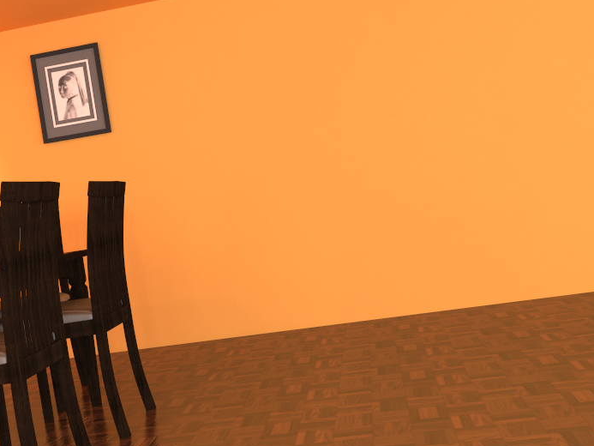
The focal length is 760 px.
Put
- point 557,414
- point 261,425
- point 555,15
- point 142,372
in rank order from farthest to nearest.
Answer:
point 555,15
point 142,372
point 261,425
point 557,414

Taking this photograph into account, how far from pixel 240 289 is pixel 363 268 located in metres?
0.61

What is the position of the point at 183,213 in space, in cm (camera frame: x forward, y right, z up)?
(377, -57, 5)

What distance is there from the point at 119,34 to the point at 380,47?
1.29 metres

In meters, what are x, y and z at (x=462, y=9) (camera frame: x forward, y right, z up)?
(3.60, 0.77, 1.00)

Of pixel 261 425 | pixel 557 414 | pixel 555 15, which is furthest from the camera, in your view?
pixel 555 15

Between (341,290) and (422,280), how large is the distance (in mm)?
385

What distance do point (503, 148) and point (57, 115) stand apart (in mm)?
2192

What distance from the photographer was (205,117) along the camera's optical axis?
3731mm

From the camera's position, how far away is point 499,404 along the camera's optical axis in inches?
85.3

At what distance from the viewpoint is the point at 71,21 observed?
3.76 meters

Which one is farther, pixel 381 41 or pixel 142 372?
pixel 381 41

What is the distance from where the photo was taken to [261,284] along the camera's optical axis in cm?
375

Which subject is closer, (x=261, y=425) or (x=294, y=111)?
(x=261, y=425)

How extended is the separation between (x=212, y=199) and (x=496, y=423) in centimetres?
207

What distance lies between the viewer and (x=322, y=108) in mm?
3680

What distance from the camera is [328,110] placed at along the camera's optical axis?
3678 millimetres

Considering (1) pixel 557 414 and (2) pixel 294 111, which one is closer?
(1) pixel 557 414

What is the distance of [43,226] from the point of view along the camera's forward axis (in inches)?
77.1

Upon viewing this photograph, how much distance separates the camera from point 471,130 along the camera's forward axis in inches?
143

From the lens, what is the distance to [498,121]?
361 centimetres

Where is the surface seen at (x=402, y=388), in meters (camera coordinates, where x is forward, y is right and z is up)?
(2.45, 0.33, -0.52)

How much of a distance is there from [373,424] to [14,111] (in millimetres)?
2617
